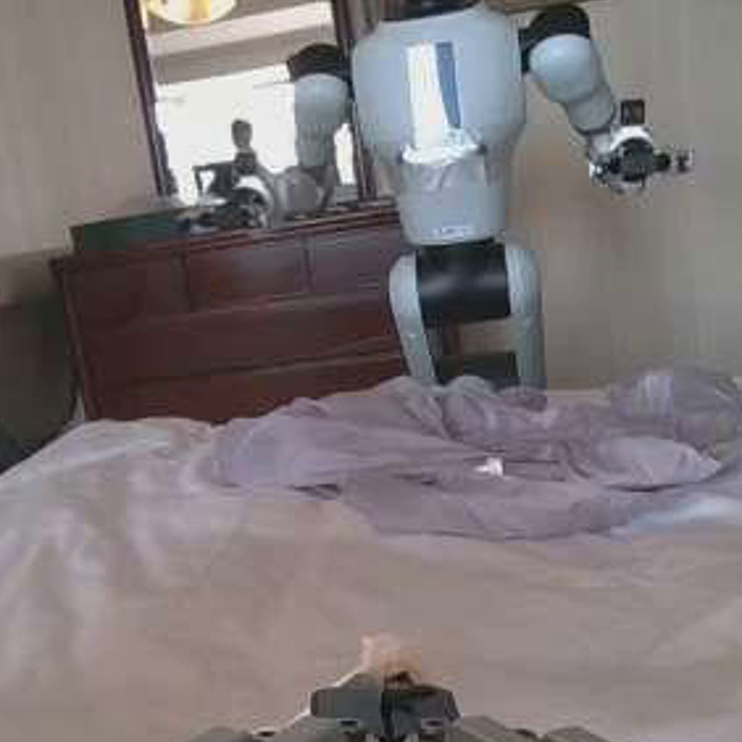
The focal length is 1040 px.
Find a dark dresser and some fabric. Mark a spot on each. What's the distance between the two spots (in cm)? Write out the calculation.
Dark dresser: at (217, 327), depth ≈ 305.7 cm
Fabric: at (469, 459), depth ≈ 103.8 cm
Offset in the image plane ≈ 61.7 cm
Depth offset = 305.7 - 103.8 = 201.9 cm
Total distance = √(offset in the image plane² + depth offset²) = √(61.7² + 201.9²) = 211.1 cm
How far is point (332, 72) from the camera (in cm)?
178.2
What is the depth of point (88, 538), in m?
1.084
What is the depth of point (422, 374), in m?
2.081
